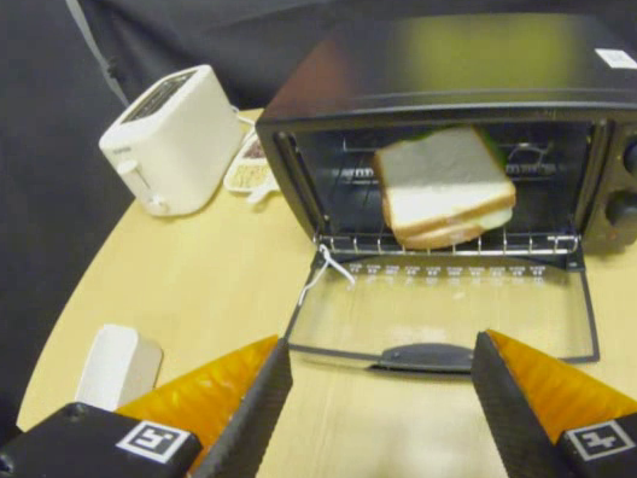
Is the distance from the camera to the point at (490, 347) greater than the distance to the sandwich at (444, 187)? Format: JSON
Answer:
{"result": false}
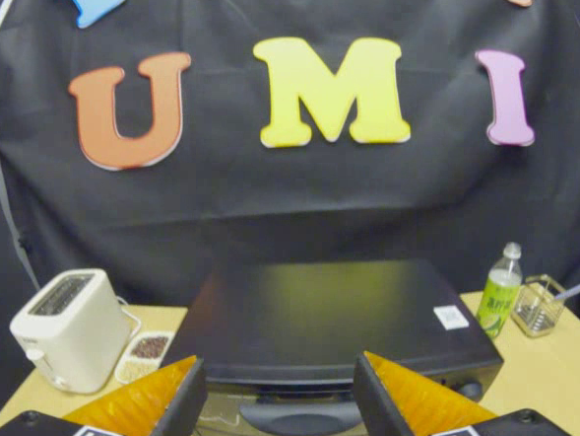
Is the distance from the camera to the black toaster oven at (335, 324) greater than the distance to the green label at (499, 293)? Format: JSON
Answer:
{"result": false}
